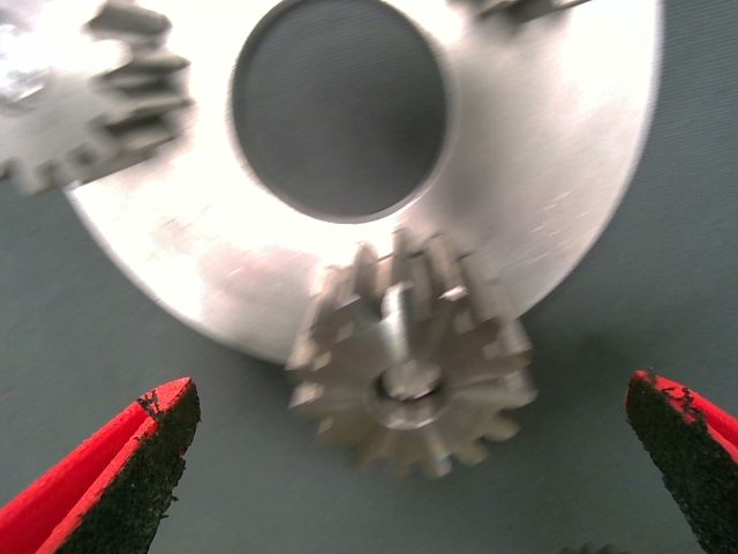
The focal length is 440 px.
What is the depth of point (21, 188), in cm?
11.3
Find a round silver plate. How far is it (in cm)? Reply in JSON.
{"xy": [551, 97], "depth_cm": 9.4}
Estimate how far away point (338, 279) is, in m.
0.106
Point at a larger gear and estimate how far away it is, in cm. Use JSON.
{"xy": [408, 362], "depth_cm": 9.0}
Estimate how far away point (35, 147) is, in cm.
7.5
